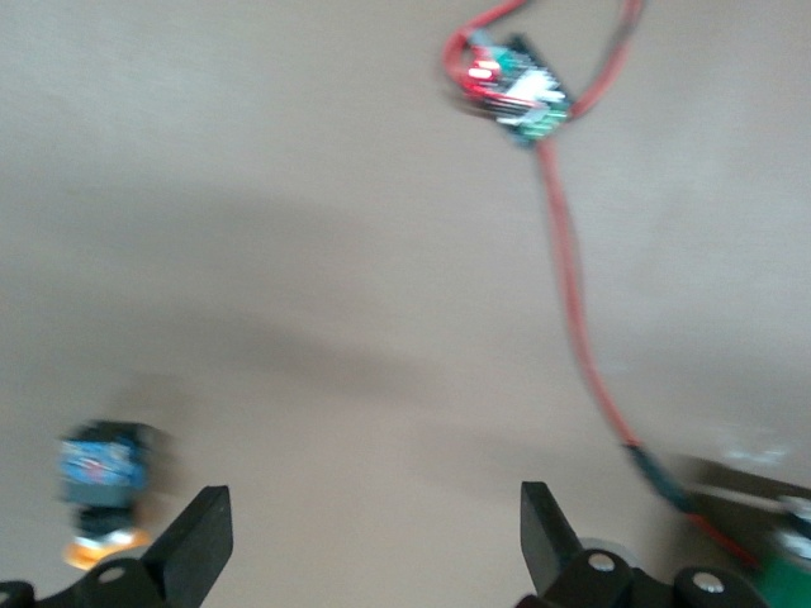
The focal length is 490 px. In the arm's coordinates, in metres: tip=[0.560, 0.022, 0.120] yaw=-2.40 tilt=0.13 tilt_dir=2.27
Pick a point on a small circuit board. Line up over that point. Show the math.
Small circuit board: pixel (513, 90)
Going straight down, the gripper lands at: (393, 367)
Gap right in the picture ≈ 0.065 m
Gap up in the picture ≈ 0.151 m
Picture right, in the arm's axes = (cos(yaw), sin(yaw)) = (cos(-2.40), sin(-2.40)) = (-0.737, -0.675)
Picture up, in the arm's axes = (-sin(yaw), cos(yaw)) = (0.675, -0.737)
Move = gap right × picture right + gap up × picture up = 0.065 × (-0.737, -0.675) + 0.151 × (0.675, -0.737) = (0.054, -0.155) m
New position = tip + move = (0.560, 0.022) + (0.054, -0.155) = (0.614, -0.133) m
Distance to move = √(0.054² + (-0.155)²) = 0.164 m
Already lined up (within 0.02 m)? 0.164 ≥ 0.02, so no
